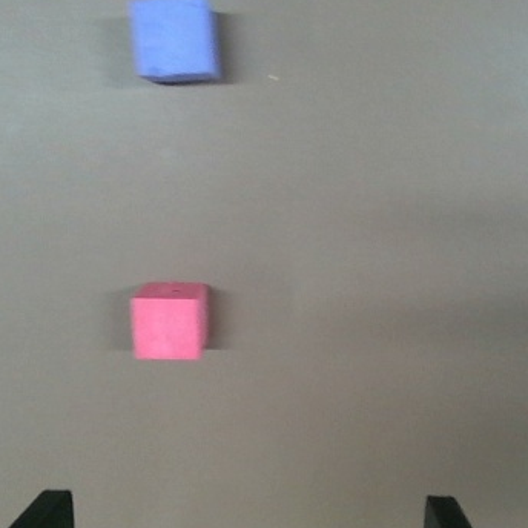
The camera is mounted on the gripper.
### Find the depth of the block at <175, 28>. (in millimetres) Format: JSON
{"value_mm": 480}

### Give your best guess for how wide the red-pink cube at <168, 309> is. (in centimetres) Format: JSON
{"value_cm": 6.7}

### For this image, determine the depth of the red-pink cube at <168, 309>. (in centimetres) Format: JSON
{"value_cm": 54.4}

